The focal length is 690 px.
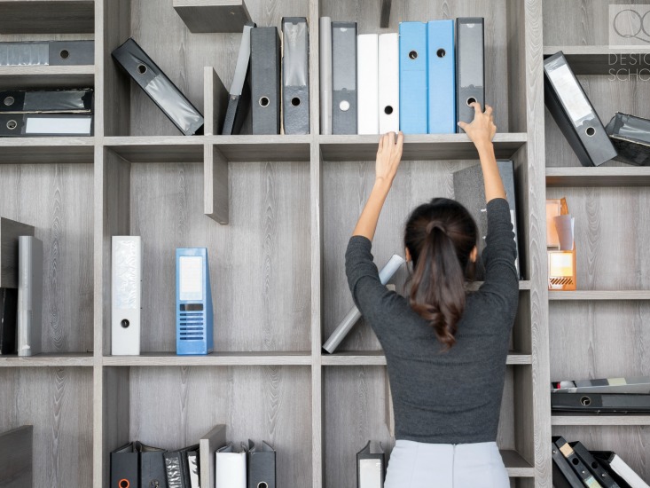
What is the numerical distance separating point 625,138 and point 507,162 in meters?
0.36

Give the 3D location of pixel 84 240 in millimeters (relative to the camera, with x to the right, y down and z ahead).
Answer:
(-816, -14, 2327)

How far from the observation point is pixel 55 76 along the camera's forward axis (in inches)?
83.8

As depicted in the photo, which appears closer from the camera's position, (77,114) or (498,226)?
(498,226)

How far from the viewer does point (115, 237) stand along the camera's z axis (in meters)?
2.09

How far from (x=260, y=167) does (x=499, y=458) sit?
1251 mm

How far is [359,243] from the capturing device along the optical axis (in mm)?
1620

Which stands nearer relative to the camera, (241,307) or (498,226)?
(498,226)

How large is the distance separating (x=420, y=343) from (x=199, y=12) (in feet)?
4.39

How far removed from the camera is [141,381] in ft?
7.51

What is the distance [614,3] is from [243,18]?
1262 millimetres

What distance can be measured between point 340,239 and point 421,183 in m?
0.33

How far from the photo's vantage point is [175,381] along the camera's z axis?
90.1 inches

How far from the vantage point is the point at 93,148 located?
210 centimetres

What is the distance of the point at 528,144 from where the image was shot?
203 centimetres

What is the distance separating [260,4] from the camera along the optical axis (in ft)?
7.72

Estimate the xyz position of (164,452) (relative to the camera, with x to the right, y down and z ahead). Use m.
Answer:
(-0.49, 0.63, 2.08)

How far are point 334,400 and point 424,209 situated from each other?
1.00m

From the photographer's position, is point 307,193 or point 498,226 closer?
point 498,226

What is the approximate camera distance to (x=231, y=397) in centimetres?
228

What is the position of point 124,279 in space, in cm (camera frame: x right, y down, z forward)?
(-61, 11, 208)
